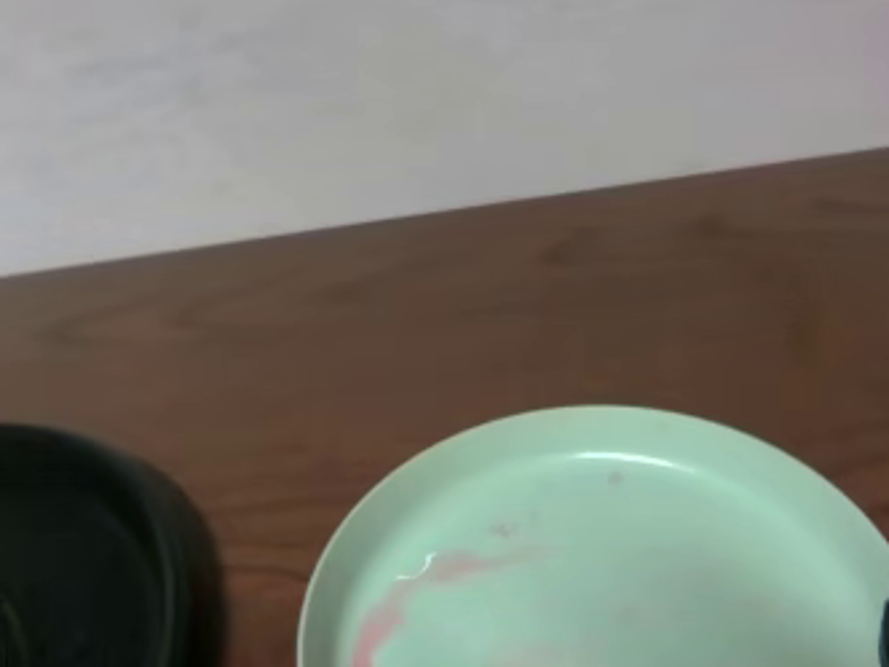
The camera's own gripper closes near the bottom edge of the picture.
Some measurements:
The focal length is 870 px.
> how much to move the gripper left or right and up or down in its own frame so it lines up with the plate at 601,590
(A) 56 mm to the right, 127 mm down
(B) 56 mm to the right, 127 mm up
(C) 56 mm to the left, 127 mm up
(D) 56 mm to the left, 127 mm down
(A)
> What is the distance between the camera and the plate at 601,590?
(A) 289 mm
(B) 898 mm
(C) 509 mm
(A)
